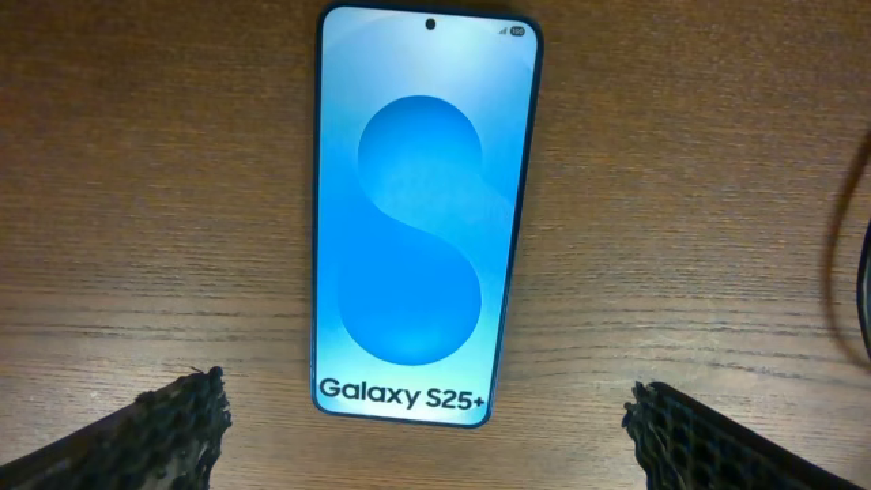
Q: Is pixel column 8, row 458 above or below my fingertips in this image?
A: Below.
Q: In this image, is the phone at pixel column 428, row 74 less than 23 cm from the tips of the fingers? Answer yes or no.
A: Yes.
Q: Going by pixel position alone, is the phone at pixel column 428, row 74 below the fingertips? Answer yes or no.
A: No.
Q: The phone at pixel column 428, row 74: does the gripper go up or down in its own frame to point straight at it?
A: Up.
